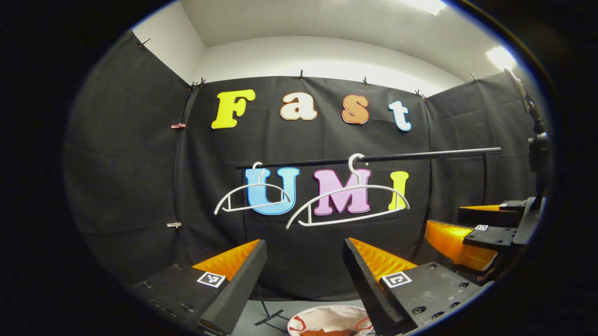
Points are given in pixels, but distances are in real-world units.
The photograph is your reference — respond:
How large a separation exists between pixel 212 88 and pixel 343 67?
1099 mm

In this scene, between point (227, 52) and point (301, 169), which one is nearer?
point (301, 169)

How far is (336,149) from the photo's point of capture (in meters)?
1.00

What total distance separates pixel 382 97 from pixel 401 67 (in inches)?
29.81

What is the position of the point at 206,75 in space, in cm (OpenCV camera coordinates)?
(-90.9, -101.2, 116.0)

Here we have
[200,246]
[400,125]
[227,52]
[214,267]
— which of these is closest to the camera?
[214,267]

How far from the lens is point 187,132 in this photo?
0.92 meters

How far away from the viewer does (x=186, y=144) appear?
910mm

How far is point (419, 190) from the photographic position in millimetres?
935

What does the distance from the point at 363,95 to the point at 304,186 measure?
2.786 ft

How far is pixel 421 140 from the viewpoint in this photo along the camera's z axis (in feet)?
3.30

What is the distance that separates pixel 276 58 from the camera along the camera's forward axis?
1.20 metres

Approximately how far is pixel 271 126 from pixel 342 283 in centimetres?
130.6

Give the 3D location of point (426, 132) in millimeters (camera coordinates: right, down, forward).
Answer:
(1034, -329, 1010)

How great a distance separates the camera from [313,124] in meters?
1.01

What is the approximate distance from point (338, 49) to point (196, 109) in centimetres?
153.7

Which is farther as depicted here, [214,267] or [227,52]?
[227,52]

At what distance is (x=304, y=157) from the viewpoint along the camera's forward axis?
0.99m

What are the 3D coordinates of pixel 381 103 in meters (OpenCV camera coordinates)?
(0.606, -0.546, 1.017)

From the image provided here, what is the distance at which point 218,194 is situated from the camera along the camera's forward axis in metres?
0.92

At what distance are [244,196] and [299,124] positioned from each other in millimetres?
618

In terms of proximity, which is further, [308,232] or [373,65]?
[373,65]

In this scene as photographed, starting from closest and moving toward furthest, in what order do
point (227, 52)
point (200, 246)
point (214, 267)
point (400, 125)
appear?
point (214, 267)
point (200, 246)
point (400, 125)
point (227, 52)
